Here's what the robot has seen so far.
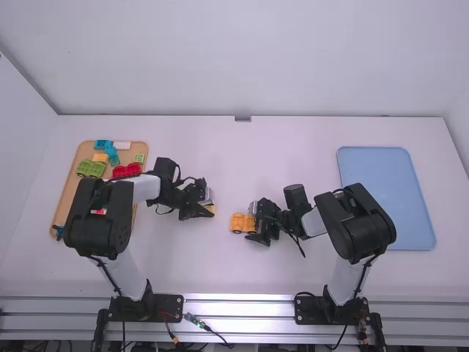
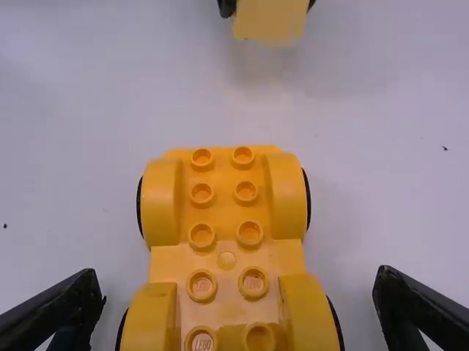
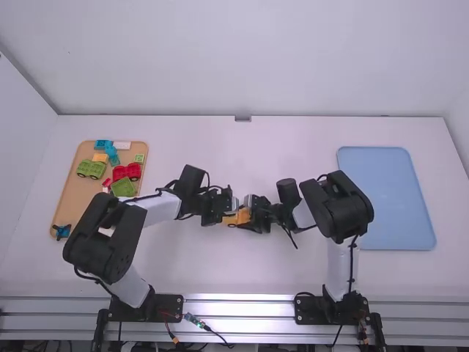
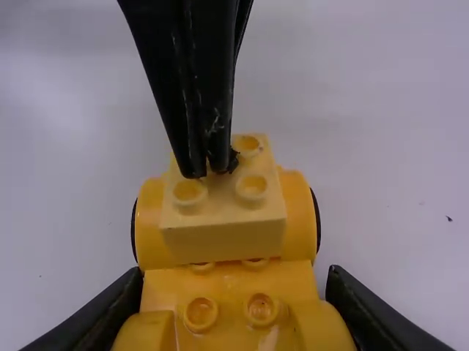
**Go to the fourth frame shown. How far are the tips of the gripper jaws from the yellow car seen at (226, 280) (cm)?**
1.1 cm.

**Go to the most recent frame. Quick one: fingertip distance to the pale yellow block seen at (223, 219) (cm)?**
3.2 cm.

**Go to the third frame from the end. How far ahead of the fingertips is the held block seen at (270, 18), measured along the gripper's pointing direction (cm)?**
7.9 cm.

